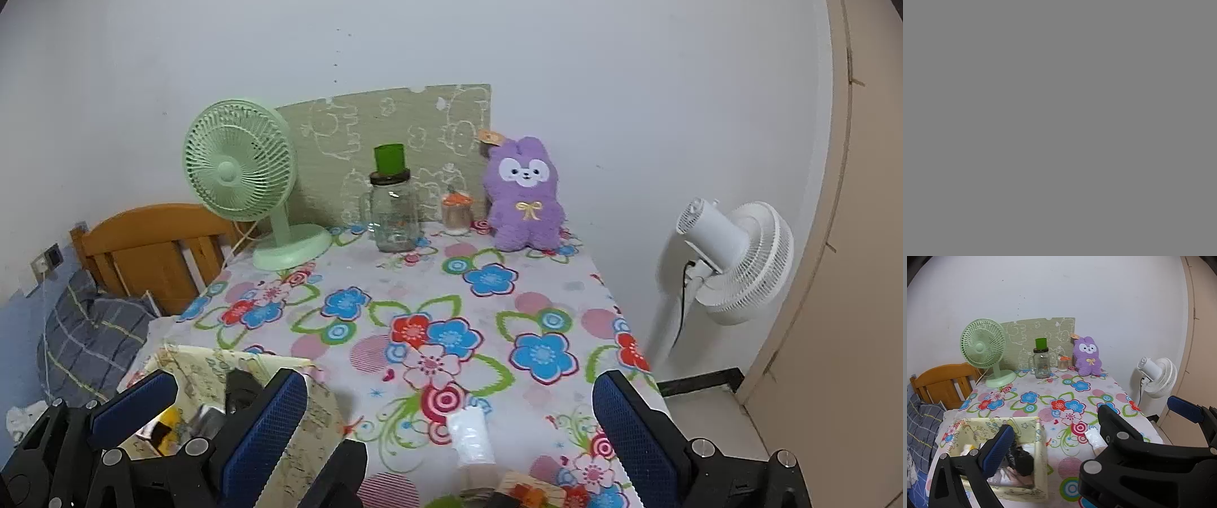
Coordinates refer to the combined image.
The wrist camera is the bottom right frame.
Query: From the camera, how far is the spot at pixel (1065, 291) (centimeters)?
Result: Estimated at 54.2 centimeters.
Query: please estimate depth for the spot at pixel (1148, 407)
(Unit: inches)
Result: The depth is 41.8 inches.
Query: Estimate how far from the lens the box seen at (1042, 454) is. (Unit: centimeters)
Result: Close to 18.0 centimeters.
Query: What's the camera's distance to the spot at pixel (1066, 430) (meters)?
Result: I'd estimate 0.327 meters.
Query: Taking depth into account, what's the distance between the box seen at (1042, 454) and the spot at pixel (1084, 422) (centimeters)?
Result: Looks like 19.2 centimeters.
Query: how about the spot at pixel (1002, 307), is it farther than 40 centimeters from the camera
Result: Yes.
